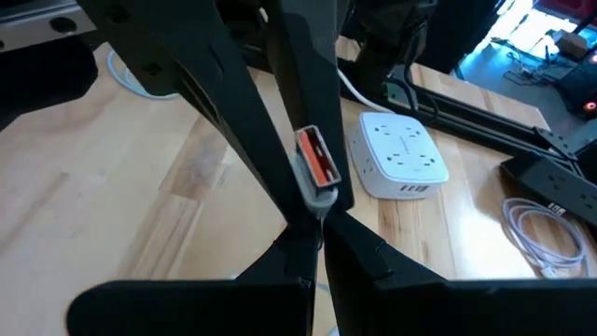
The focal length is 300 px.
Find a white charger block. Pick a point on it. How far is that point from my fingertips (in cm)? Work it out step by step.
Where the fingertips would meet: at (326, 217), depth ≈ 10.9 cm
White charger block: at (396, 158), depth ≈ 34.8 cm
Forward = object depth - fingertip depth = 34.8 - 10.9 = 23.9 cm
Right of the fingertips ≈ 10.4 cm
Down from the fingertips ≈ -2.7 cm
Total distance = √(forward² + right² + down²) = √(23.9² + 10.4² + (-2.7)²) = 26.2 cm
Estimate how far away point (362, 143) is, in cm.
36.4
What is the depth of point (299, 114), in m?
0.085
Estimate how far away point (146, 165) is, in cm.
30.2
